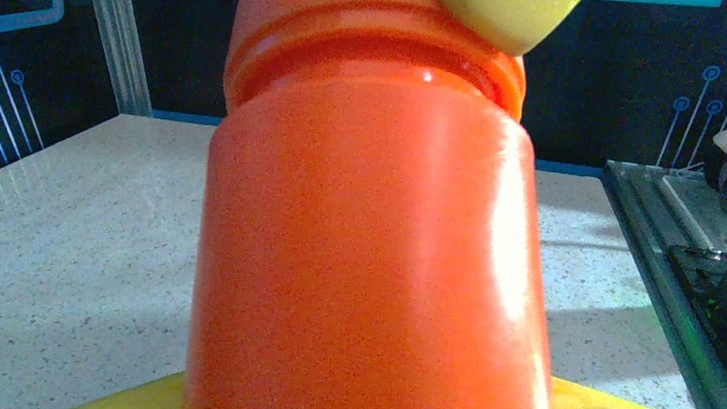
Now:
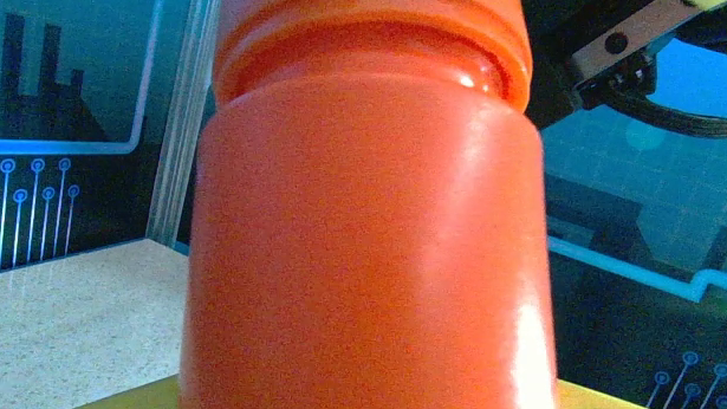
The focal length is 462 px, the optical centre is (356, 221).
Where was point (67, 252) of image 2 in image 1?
[44, 144]
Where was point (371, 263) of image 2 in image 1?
moved
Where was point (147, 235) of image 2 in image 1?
[120, 111]
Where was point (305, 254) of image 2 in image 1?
moved
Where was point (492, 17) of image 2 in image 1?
moved
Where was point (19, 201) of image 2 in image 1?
out of view
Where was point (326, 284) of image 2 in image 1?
moved
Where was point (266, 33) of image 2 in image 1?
moved
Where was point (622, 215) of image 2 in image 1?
out of view
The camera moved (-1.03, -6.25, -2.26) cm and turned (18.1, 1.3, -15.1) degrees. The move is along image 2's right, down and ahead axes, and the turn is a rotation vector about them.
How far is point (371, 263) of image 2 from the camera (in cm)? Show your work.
Match in image 1: it moved, so can't triangulate
Depth by eye ≈ 5.0 cm
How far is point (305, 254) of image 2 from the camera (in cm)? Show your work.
Match in image 1: it moved, so can't triangulate
Depth by eye ≈ 5.1 cm
